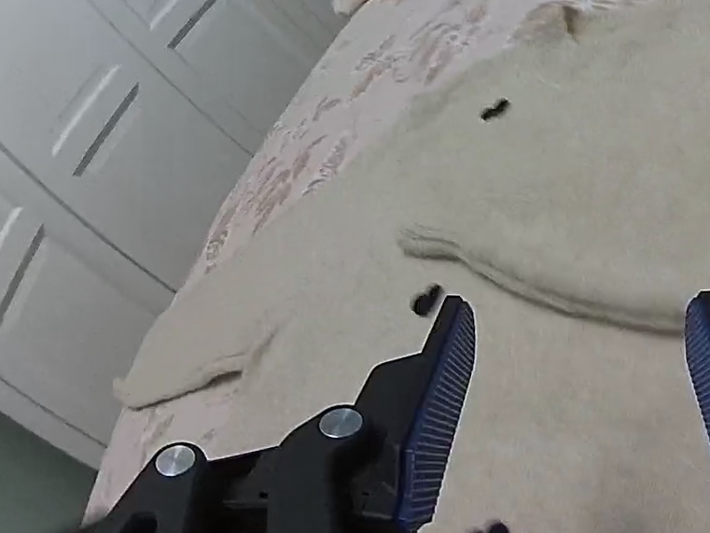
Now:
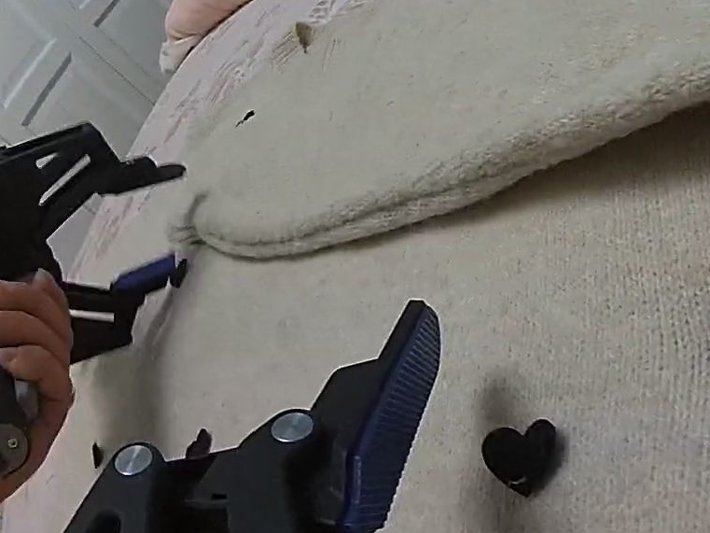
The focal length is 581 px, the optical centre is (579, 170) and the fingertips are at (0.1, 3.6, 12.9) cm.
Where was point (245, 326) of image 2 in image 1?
[550, 389]
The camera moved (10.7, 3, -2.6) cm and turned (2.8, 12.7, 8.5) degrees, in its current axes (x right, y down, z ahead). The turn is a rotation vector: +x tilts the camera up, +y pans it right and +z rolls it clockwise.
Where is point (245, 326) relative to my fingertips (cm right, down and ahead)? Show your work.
In image 1: (550, 389)
Lens distortion: too large to triangulate
Depth by eye ≈ 21.0 cm
Right of the camera ≈ -14.1 cm
Down from the camera ≈ 6.6 cm
From the fingertips = (right, down, depth) − fingertips = (-14.1, 6.6, 21.0) − (0.1, 3.6, 12.9) = (-14.2, 3.0, 8.1) cm
Between the fingers? no
